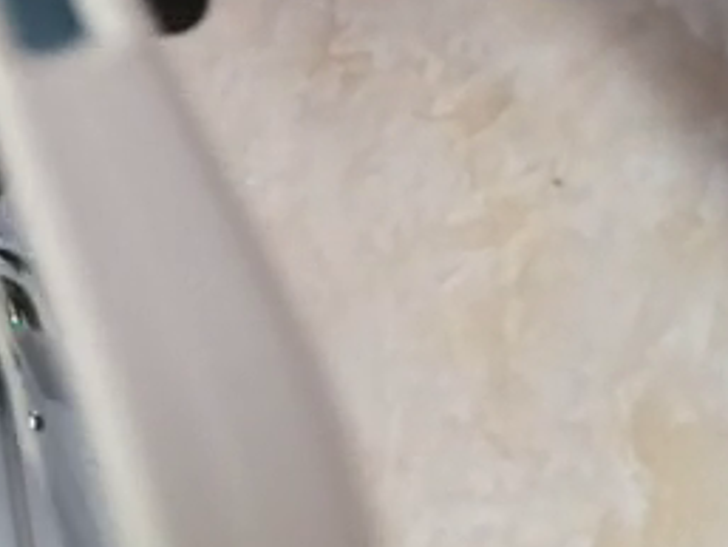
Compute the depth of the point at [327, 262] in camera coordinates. 37.0 centimetres.
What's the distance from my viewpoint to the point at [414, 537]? 30.2 centimetres.
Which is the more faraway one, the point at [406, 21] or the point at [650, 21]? The point at [406, 21].
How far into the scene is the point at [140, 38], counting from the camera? 8.9 centimetres.
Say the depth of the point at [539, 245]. 31.6 centimetres.
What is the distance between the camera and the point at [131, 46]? 8.8 centimetres.
